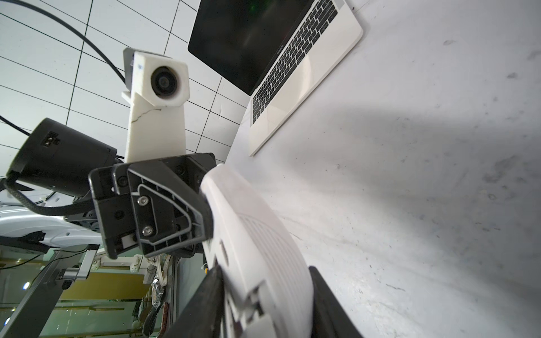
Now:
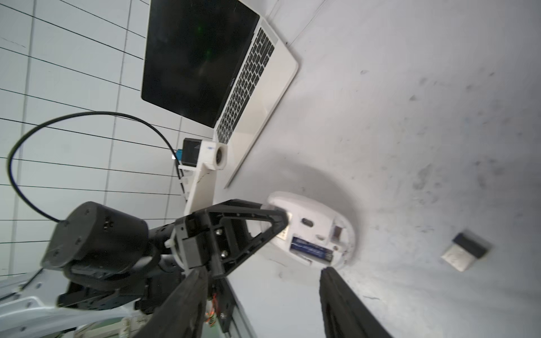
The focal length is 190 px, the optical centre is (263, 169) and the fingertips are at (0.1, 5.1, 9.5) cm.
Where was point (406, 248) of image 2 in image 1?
[454, 244]
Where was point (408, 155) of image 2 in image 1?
[486, 141]
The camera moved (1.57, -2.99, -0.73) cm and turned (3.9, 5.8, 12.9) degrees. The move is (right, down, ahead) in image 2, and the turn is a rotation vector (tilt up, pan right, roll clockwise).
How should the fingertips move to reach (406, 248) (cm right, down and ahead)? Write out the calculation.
Same point in image 1: (454, 244)
Lens distortion: small
Without the rotation = (454, 244) rotated by (-3.9, -5.8, -12.9) degrees = (434, 212)
Shift in y = 212 - 248 = -36 px
Pixels from centre = 212 - 169 = 43 px
Depth = (focal length * move down - pixels from centre * move ahead) / shift = (190 * (-2.99) - 43 * (-0.73)) / (-36) = (-568.1 - (-31.39)) / (-36) = -536.71 / (-36) = 14.9 cm
Right of the camera ≈ 11.2 cm
Down from the camera ≈ 5.8 cm
From the fingertips = (right, down, depth) - fingertips = (11.2, 5.8, 14.9) - (0.1, 5.1, 9.5) = (11.1, 0.7, 5.4) cm
Would closing now pinch that exact spot? no
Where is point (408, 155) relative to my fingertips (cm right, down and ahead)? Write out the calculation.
Same point in image 1: (486, 141)
Lens distortion: small
Without the rotation = (486, 141) rotated by (-3.9, -5.8, -12.9) degrees = (434, 115)
Shift in y = 115 - 155 = -40 px
Pixels from centre = 115 - 169 = -54 px
Depth = (focal length * move down - pixels from centre * move ahead) / shift = (190 * (-2.99) - (-54) * (-0.73)) / (-40) = (-568.1 - 39.42) / (-40) = -607.52 / (-40) = 15.2 cm
Right of the camera = (x - centre x) * depth / focal length = (408 - 263) * 15.2 / 190 = 11.6 cm
Down from the camera = (y - centre y) * depth / focal length = (155 - 169) * 15.2 / 190 = -1.1 cm
From the fingertips = (right, down, depth) - fingertips = (11.6, -1.1, 15.2) - (0.1, 5.1, 9.5) = (11.5, -6.2, 5.7) cm
Would closing now pinch that exact spot? no
